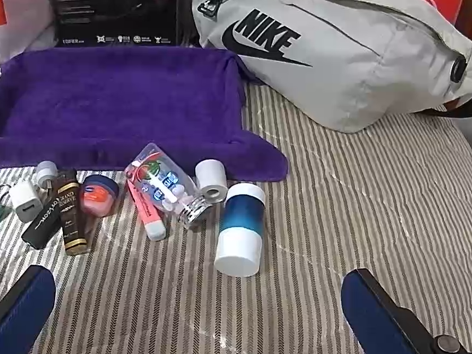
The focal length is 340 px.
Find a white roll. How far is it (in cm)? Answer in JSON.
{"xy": [208, 172], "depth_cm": 31.2}
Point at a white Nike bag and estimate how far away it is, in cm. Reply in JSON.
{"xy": [321, 23], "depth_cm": 34.5}
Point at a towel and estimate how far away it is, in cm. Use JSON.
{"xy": [75, 107], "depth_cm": 40.9}
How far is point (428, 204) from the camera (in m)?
0.322
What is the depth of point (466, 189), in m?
0.340
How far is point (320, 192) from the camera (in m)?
0.331
